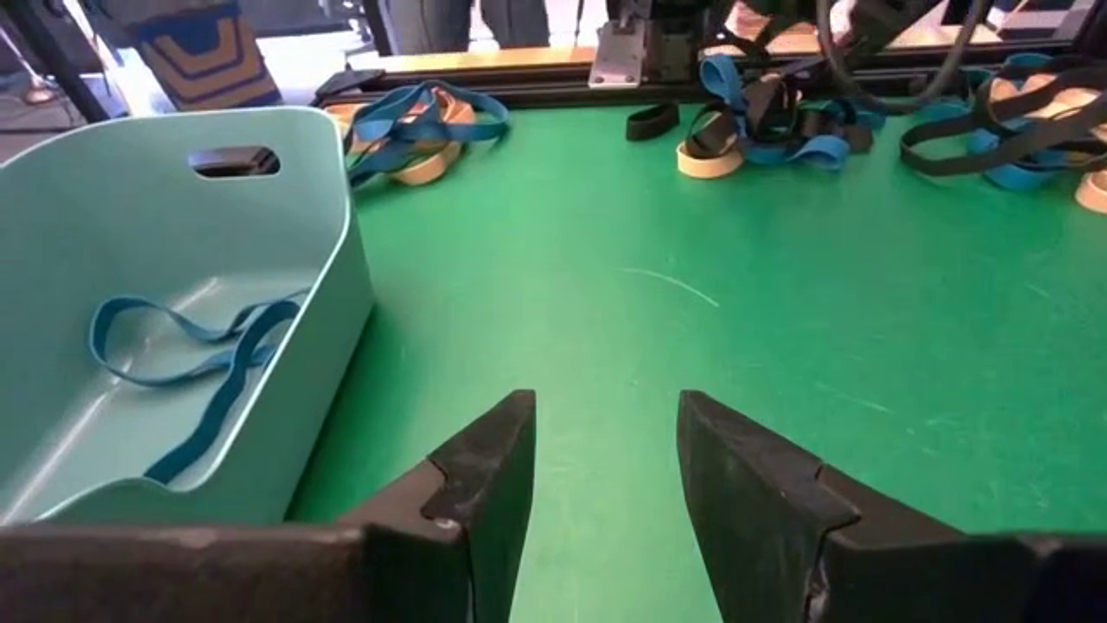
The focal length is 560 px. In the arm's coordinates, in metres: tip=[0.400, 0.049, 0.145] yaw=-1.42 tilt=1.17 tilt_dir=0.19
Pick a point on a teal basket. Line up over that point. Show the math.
Teal basket: pixel (121, 225)
Where the gripper would land: below the image
Gap right in the image ≈ -0.296 m
Gap up in the image ≈ 0.228 m
Image right, in the arm's axes = (cos(yaw), sin(yaw)) = (cos(-1.42), sin(-1.42)) = (0.150, -0.989)
Image up, in the arm's axes = (-sin(yaw), cos(yaw)) = (0.989, 0.150)
Move = gap right × image right + gap up × image up = -0.296 × (0.150, -0.989) + 0.228 × (0.989, 0.150) = (0.181, 0.327) m
Goal = tip + move = (0.400, 0.049) + (0.181, 0.327) = (0.581, 0.376) m
Distance to move = √(0.181² + 0.327²) = 0.374 m
Lined up before the move (within 0.02 m)? 0.374 ≥ 0.02, so no
